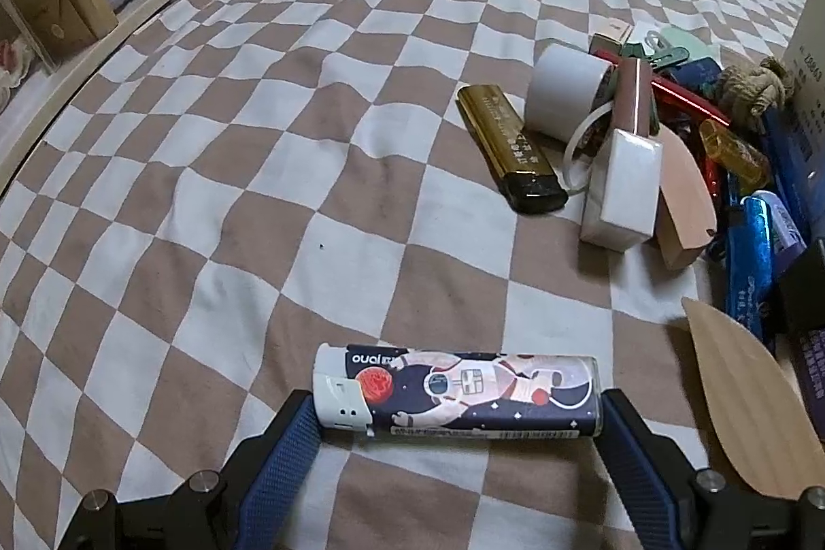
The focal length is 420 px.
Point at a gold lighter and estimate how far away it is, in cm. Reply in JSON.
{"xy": [513, 150], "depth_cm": 17.2}
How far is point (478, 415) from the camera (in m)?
0.102
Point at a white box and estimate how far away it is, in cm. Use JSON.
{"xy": [621, 192], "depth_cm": 13.7}
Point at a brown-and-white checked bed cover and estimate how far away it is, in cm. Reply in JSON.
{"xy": [197, 199], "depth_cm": 16.1}
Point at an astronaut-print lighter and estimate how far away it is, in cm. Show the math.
Position in the image: (457, 393)
Opposite edges: (457, 436), (459, 354)
Size in pixels = sqrt((459 - 457)^2 + (436 - 354)^2) = 82 px
True size: about 2.2 cm
Distance from the camera = focal length * true size / size in pixels = 420 * 2.2 / 82 = 11.3 cm
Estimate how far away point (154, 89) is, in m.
0.211
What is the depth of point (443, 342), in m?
0.135
